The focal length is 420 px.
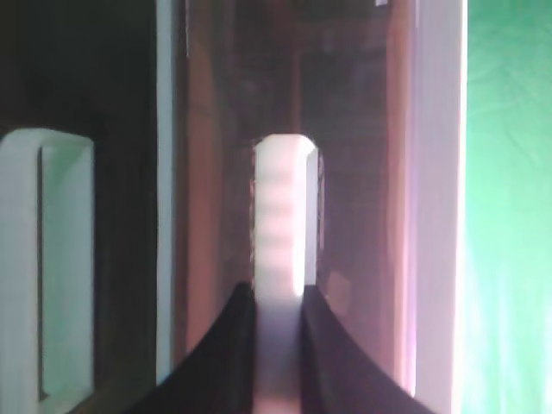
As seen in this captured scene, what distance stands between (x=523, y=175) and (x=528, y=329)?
112 mm

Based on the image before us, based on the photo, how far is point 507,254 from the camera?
0.313 meters

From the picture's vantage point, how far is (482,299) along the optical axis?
0.314 metres

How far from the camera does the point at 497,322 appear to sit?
1.024ft

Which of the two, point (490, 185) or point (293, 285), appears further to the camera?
point (490, 185)

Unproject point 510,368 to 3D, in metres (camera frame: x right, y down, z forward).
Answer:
(0.169, 0.129, 0.311)

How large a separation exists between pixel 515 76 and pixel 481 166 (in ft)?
0.232

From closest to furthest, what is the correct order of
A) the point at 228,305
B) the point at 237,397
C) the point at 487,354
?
the point at 237,397 < the point at 228,305 < the point at 487,354

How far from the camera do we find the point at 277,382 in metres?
0.101

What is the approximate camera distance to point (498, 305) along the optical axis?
313 mm

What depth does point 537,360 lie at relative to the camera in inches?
12.17

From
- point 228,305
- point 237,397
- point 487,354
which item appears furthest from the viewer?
point 487,354

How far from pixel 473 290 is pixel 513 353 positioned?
5.3 centimetres

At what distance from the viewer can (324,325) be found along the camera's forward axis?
0.093 metres

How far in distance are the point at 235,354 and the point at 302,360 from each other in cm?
2.5

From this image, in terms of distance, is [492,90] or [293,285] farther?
[492,90]

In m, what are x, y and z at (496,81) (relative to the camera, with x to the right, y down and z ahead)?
(0.163, -0.082, 0.319)

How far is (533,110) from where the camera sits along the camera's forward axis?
0.314 m

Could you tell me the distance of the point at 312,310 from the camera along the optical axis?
100mm

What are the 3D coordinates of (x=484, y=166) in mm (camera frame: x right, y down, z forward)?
(154, -19, 318)

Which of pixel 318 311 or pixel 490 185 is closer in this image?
pixel 318 311

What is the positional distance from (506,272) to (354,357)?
0.915 feet

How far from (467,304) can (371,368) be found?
27.1cm
